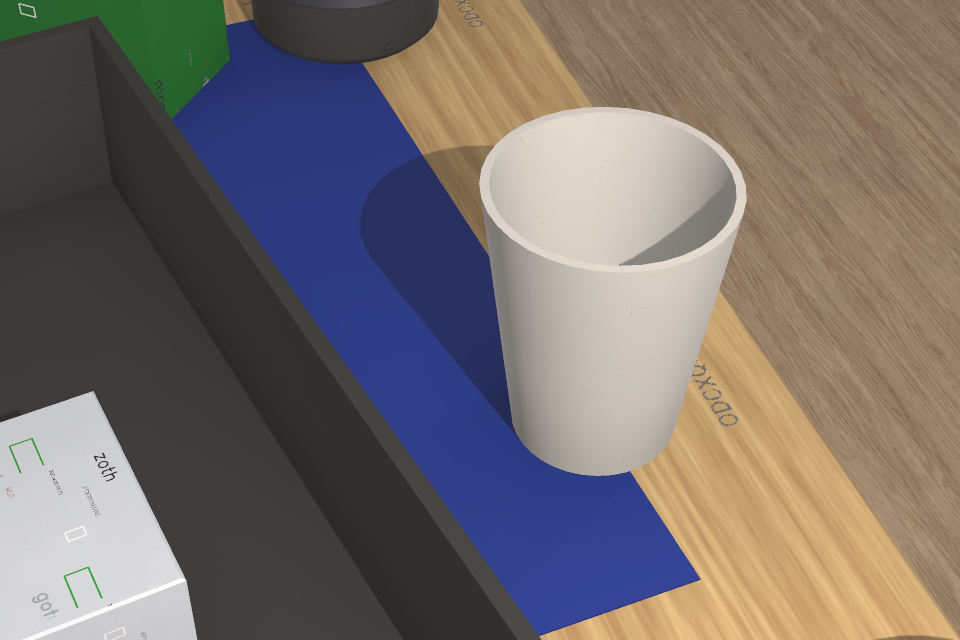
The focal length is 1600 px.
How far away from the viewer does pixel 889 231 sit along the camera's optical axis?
1778mm

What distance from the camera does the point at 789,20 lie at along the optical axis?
82.39 inches

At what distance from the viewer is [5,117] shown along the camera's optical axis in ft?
1.97

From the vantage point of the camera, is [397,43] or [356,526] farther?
[397,43]

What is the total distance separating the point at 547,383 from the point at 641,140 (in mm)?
85

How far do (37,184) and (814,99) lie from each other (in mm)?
1476

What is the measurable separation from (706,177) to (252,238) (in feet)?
0.47

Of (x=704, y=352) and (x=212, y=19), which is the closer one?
(x=704, y=352)

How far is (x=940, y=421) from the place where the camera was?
61.66 inches

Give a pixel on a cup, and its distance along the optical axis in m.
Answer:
[597, 321], 0.473 m

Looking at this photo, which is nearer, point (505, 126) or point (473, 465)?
point (473, 465)

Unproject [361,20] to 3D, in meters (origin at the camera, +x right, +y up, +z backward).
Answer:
(-0.051, 0.129, -0.690)

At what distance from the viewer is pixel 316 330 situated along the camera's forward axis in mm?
474

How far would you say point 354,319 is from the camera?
58.8cm

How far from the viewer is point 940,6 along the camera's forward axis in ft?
6.96

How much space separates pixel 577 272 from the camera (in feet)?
1.50

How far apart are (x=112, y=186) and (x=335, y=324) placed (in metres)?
0.12

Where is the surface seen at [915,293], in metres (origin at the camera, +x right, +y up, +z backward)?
(0.464, 0.028, -1.703)
